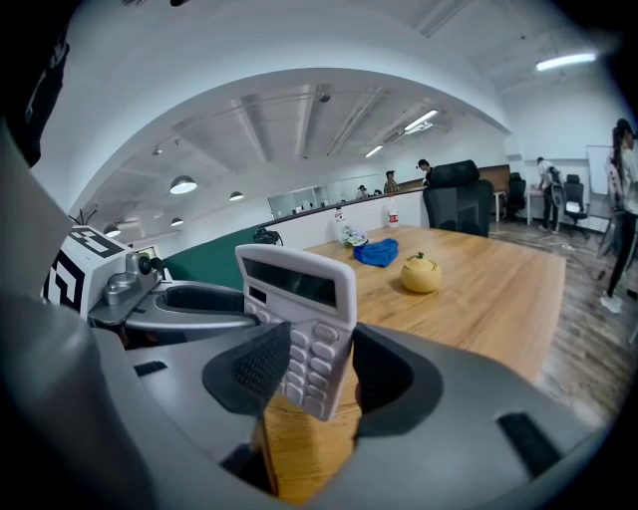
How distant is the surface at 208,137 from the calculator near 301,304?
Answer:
4.5 m.
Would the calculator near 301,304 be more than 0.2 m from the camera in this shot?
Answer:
No.
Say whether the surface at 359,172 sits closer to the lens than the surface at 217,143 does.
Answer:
No.
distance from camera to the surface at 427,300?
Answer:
0.3 m.
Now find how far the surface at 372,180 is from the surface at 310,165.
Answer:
2.6 m.
